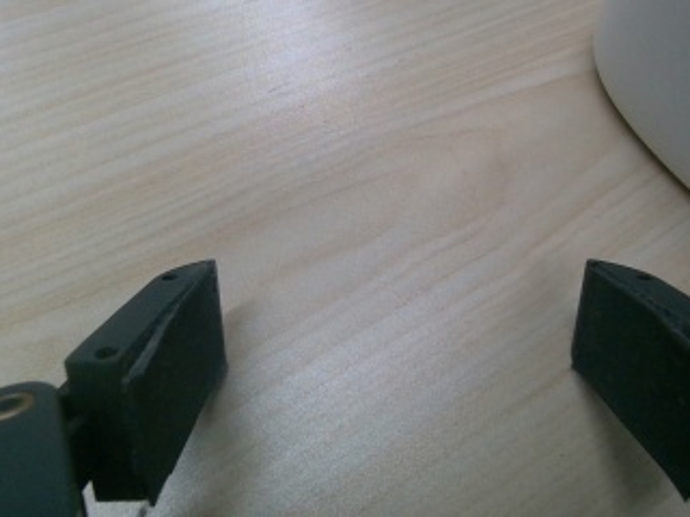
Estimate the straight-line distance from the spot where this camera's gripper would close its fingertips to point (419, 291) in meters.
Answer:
0.018

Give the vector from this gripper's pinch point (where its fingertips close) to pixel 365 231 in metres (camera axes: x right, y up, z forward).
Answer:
(-0.006, 0.014, 0.024)

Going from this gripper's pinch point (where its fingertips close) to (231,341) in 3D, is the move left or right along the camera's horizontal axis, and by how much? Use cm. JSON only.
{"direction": "left", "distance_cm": 4.1}

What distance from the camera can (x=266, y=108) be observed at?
15.6 cm

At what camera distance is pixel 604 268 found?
90mm

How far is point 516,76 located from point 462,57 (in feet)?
0.068

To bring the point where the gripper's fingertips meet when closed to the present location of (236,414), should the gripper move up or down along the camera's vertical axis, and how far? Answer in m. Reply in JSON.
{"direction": "down", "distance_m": 0.032}

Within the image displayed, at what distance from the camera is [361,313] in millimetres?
125

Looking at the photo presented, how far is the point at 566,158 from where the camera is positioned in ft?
0.493

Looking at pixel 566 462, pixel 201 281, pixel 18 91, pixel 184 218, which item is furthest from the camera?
pixel 18 91

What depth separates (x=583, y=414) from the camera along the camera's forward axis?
115mm

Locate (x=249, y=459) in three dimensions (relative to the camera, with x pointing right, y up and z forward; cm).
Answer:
(-2.2, -4.7, 10.9)

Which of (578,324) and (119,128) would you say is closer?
(578,324)

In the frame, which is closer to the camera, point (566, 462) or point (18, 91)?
point (566, 462)

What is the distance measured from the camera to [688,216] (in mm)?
142

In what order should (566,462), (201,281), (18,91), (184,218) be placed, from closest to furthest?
(201,281), (566,462), (184,218), (18,91)

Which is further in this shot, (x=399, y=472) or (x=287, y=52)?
(x=287, y=52)

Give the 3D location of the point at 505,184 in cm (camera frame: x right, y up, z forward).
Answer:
(5.0, 2.3, 14.5)

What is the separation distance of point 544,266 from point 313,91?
0.094m

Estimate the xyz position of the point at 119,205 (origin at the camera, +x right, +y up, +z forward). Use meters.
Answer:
(-0.067, 0.016, 0.138)

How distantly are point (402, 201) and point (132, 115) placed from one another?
9.3 centimetres

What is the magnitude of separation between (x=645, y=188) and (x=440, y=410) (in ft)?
0.323

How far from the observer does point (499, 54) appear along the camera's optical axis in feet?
0.565

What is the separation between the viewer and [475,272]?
0.131 meters

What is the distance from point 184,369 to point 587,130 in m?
0.147

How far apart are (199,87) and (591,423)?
15.6 cm

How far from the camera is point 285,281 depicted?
12.9cm
